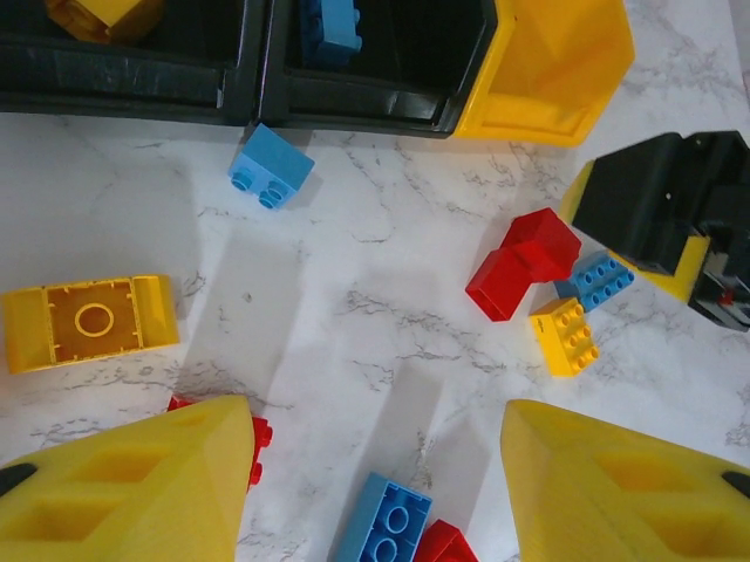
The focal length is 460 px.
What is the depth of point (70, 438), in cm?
19.0
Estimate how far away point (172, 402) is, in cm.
19.7
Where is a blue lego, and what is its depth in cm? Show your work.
Location: (382, 521)
Edge pixels: (351, 515), (418, 543)
Apparent size = √((418 - 351)² + (543 - 515)²) = 73 px
Actual size ≈ 3.7 cm
Distance = focal length · actual size / apparent size = 460 · 3.7 / 73 = 23.3 cm
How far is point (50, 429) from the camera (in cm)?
18.7
